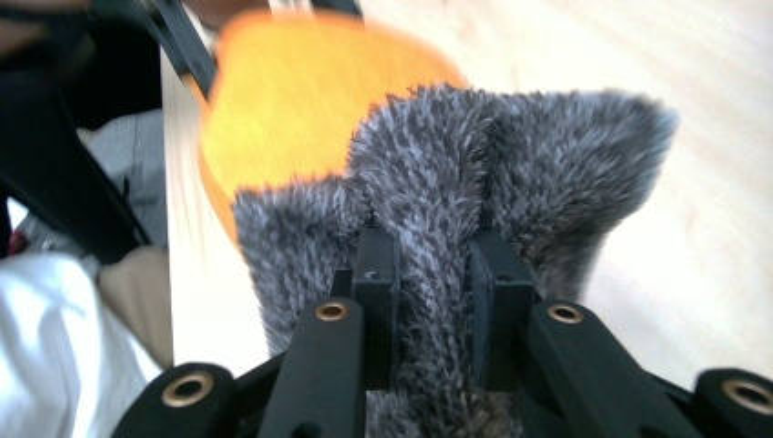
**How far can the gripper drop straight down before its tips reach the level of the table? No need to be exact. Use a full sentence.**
The fingertips are 0.08 meters off the table.

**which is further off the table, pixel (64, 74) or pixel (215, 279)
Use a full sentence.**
The one that's higher is pixel (64, 74).

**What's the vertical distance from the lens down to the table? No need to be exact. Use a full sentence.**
The lens's height over the table is 0.17 meters.

